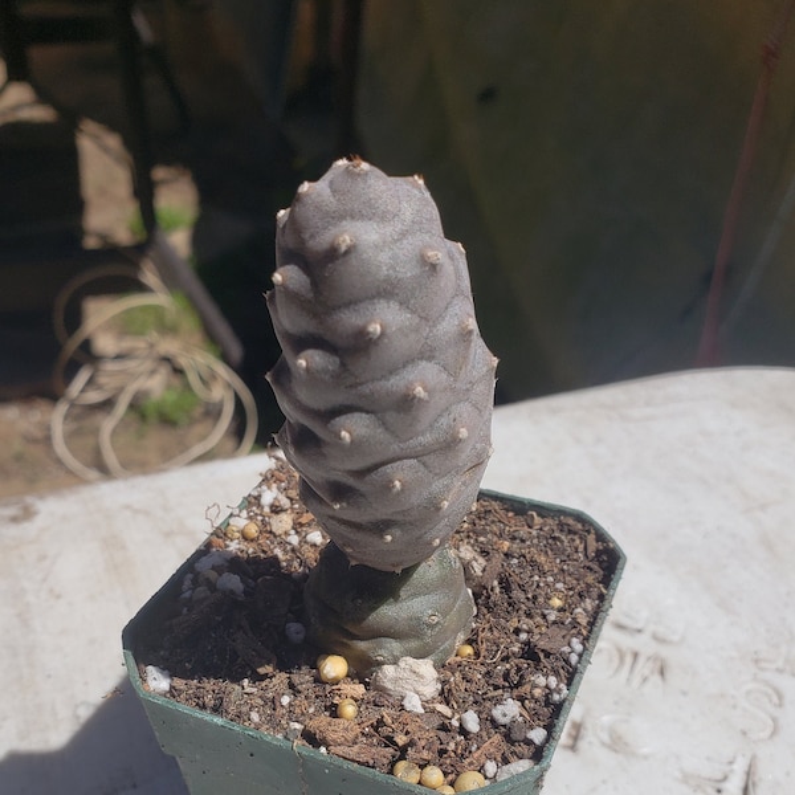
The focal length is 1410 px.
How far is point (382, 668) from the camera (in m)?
0.297
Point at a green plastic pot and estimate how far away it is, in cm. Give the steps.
Location: (301, 765)
Endpoints: (166, 749), (591, 653)
Size in the image = sqrt((591 - 166)^2 + (749 - 653)^2) = 436 px
Actual size: about 8.6 cm
Depth = focal length * actual size / size in the image = 1410 * 8.6 / 436 = 27.8 cm
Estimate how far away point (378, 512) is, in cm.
27.0
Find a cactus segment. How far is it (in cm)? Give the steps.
Location: (379, 374)
Endpoints: (355, 159), (411, 644)
Size in the image = sqrt((411 - 355)^2 + (644 - 159)^2) = 488 px
Actual size: about 8.9 cm
Depth = focal length * actual size / size in the image = 1410 * 8.9 / 488 = 25.7 cm
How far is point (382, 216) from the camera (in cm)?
24.8
